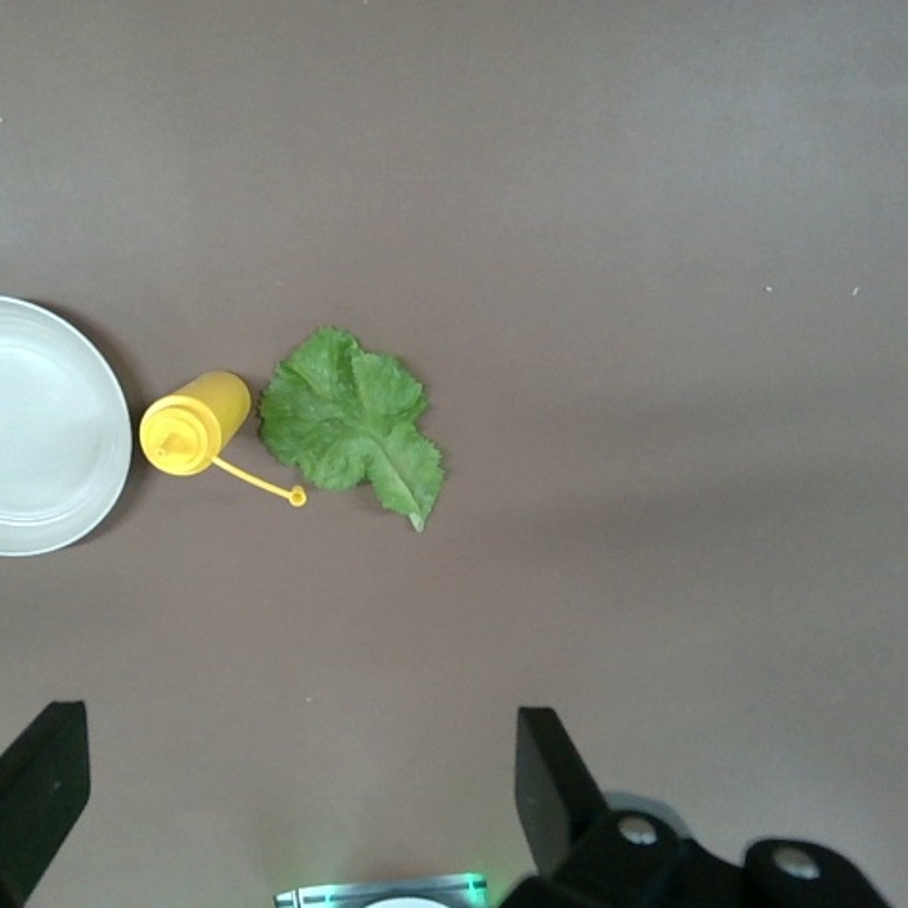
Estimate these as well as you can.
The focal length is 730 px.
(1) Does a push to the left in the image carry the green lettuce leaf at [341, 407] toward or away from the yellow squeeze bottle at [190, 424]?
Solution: Toward
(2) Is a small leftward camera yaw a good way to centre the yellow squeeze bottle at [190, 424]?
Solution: Yes
